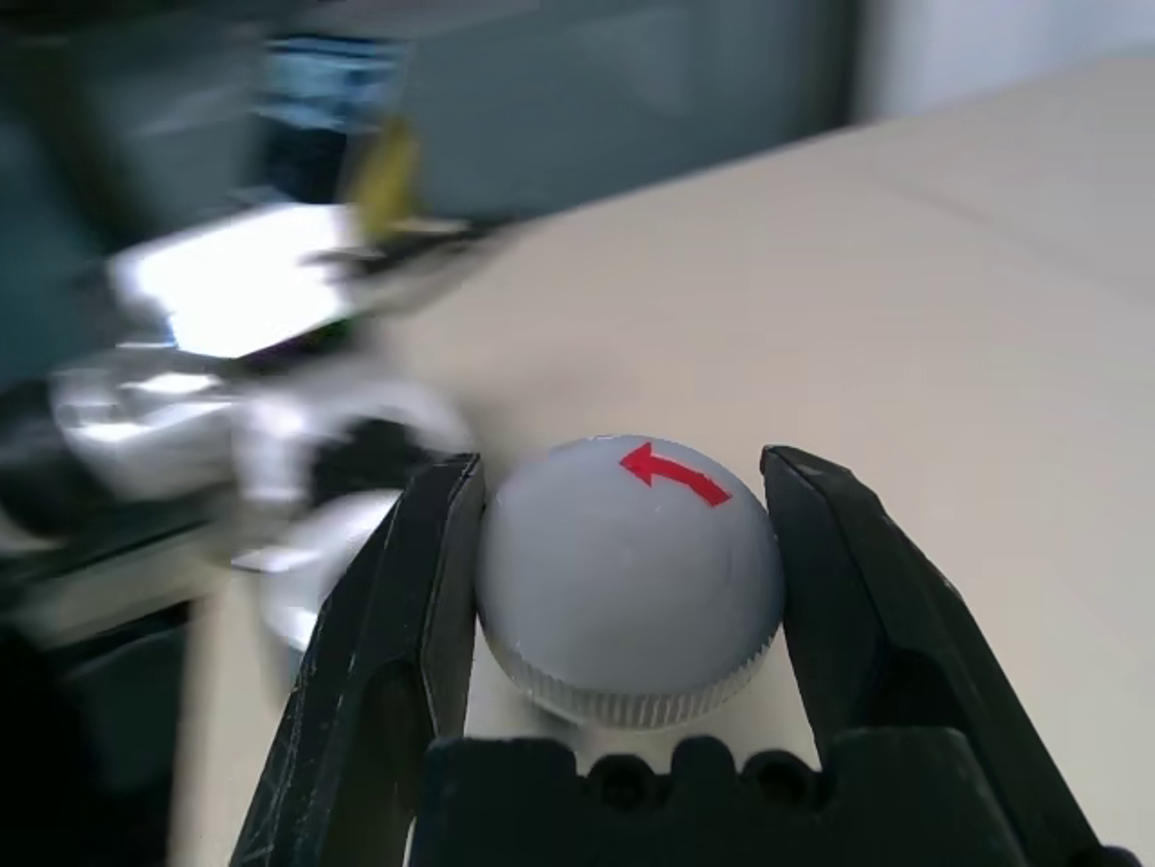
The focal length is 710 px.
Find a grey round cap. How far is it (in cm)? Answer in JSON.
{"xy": [632, 569], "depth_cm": 10.2}
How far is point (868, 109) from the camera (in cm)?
152.4
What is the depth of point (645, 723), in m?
0.10
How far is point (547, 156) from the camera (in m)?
1.28
